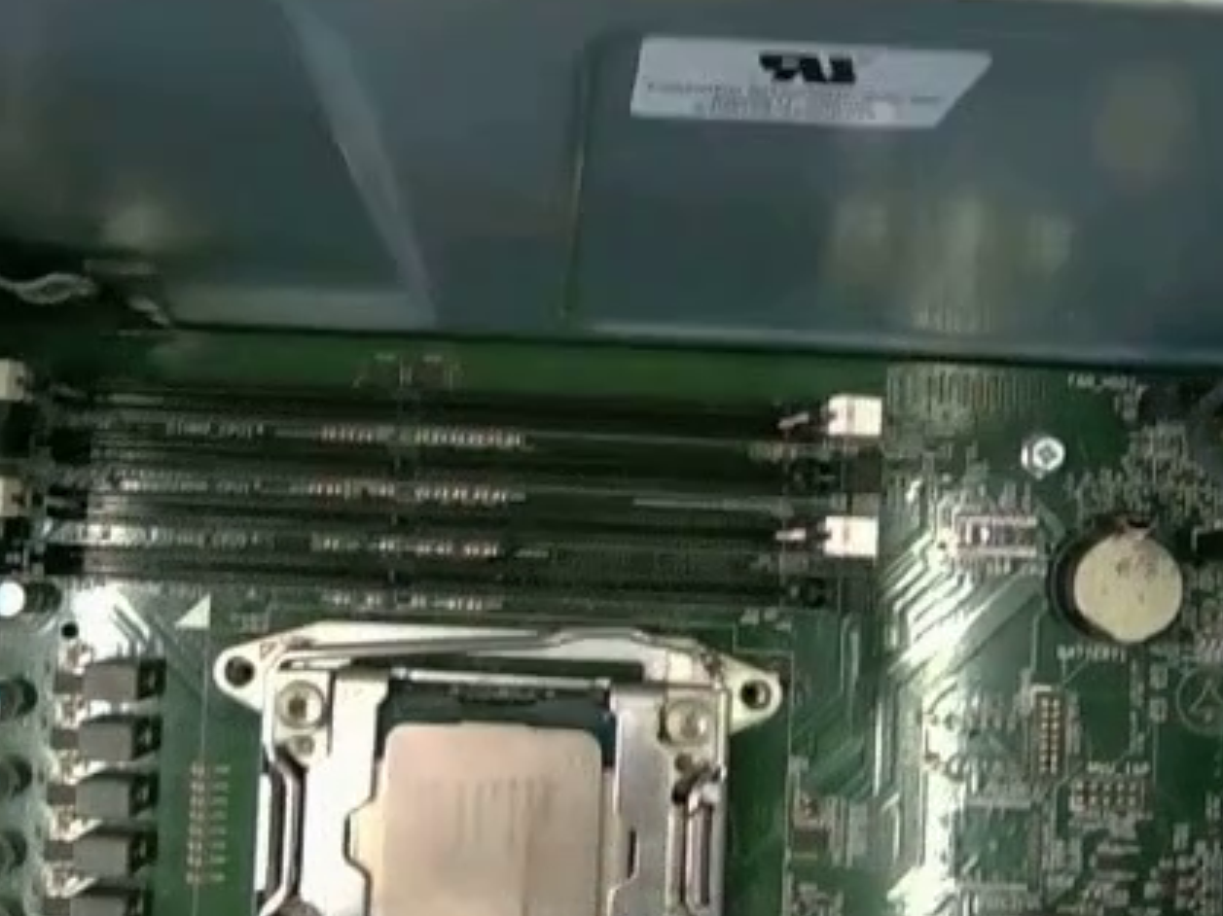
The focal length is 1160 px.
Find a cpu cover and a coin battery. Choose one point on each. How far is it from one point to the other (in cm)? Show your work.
Cpu cover: pixel (494, 844), depth: about 20.3 cm
Coin battery: pixel (1122, 581), depth: about 20.8 cm
Gap across the image: about 12.2 cm
Depth gap = 20.8 - 20.3 = 0.5 cm
Total distance = sqrt(gap across the image^2 + depth gap^2) = sqrt(12.2^2 + 0.5^2) = 12.2 cm
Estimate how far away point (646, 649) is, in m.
0.209
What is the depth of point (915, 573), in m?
0.213
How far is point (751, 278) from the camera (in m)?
0.174
